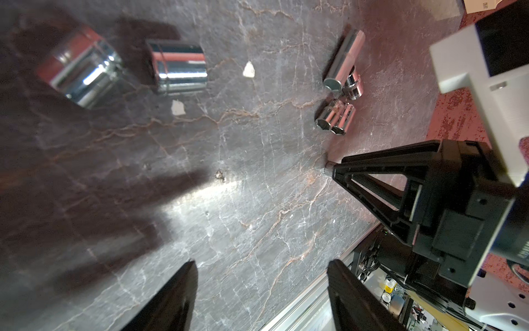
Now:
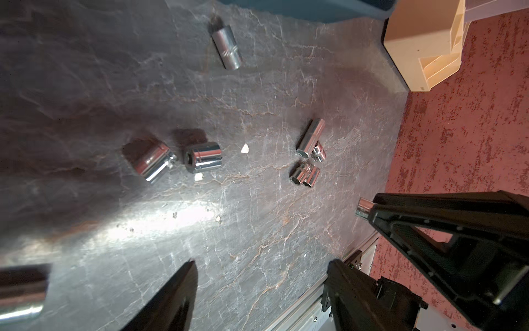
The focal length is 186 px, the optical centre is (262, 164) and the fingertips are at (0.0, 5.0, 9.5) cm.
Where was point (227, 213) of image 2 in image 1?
[232, 167]
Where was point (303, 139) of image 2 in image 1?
[333, 63]
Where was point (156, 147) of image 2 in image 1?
[75, 34]
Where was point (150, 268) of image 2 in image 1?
[124, 243]
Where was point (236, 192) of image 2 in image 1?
[242, 137]
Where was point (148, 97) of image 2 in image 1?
out of view
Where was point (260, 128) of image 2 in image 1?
[270, 38]
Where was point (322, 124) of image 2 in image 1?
[360, 38]
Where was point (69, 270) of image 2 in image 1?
out of view
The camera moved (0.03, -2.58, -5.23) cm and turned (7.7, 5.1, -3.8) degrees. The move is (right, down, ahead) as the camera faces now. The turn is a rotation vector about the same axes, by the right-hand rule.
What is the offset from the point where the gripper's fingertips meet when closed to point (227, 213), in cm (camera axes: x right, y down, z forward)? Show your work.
In image 1: (232, 167)
Lens distortion: small, but non-square pixels can throw off triangulation
Depth ≈ 17.3 cm
Right of the camera ≈ -3.2 cm
Down from the camera ≈ 4.2 cm
From the fingertips = (right, down, depth) - fingertips = (-3.2, 4.2, 17.3) - (0.0, 5.0, 9.5) = (-3.2, -0.8, 7.8) cm
Between the fingers? no
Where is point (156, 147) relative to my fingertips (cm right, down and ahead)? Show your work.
In image 1: (75, 34)
Lens distortion: small
With the camera's turn undone = (75, 34) rotated by (-7.7, -5.1, 3.8) degrees = (66, 46)
Shift in y = 46 - 147 = -101 px
Pixels from centre = 46 - 164 = -118 px
Depth = (focal length * move down - pixels from centre * move ahead) / shift = (186 * (-2.58) - (-118) * (-5.23)) / (-101) = (-479.88 - 617.14) / (-101) = -1097.02 / (-101) = 10.9 cm
Right of the camera = (x - centre x) * depth / focal length = (156 - 262) * 10.9 / 186 = -6.2 cm
Down from the camera = (y - centre y) * depth / focal length = (147 - 164) * 10.9 / 186 = -1.0 cm
From the fingertips = (right, down, depth) - fingertips = (-6.2, -1.0, 10.9) - (0.0, 5.0, 9.5) = (-6.2, -6.0, 1.4) cm
Between the fingers? no
